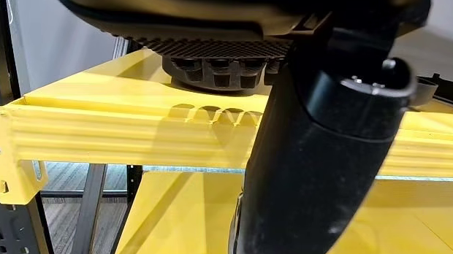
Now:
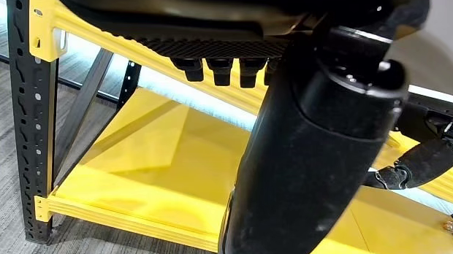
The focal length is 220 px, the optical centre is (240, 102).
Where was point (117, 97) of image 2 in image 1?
[125, 190]
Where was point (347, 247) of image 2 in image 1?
out of view
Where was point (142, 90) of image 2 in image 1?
[149, 173]
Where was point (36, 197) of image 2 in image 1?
out of view
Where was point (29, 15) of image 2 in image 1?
out of view
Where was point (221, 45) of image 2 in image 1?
on the gripper
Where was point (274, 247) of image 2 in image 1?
on the gripper
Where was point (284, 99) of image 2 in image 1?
on the gripper
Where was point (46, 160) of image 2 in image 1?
out of view
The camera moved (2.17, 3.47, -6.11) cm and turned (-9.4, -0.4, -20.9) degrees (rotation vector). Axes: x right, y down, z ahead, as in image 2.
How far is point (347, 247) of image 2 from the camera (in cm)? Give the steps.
Same point in image 1: out of view, so can't triangulate
Depth ≈ 60.4 cm
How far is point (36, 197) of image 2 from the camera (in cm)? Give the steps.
Same point in image 1: out of view, so can't triangulate
Depth ≈ 40.7 cm
